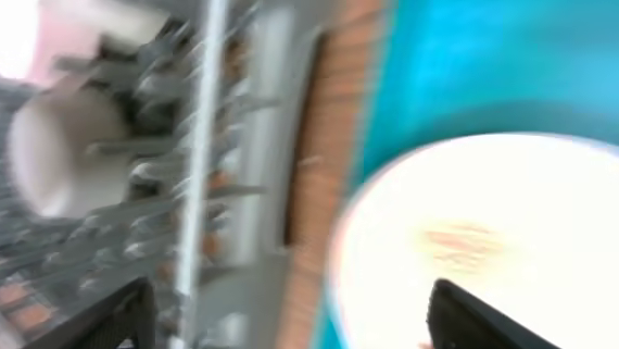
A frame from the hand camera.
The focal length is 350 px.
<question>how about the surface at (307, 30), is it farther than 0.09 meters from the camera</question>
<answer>Yep</answer>
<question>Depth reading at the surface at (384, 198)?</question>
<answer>0.220 meters</answer>
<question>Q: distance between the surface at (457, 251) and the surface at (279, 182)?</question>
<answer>0.115 meters</answer>
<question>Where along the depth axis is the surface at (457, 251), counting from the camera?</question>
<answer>0.211 meters</answer>
